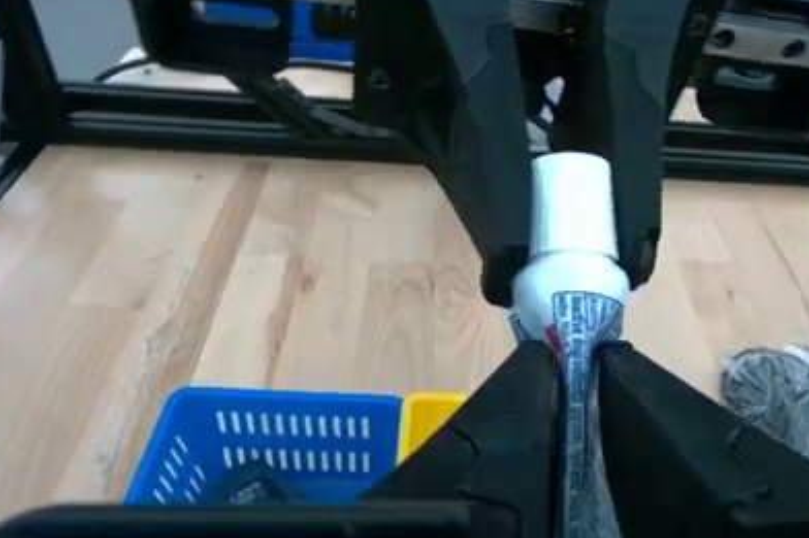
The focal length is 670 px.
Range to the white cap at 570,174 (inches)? Around 4.4 inches.
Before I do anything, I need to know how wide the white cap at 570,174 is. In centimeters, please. 1.3 centimeters, roughly.
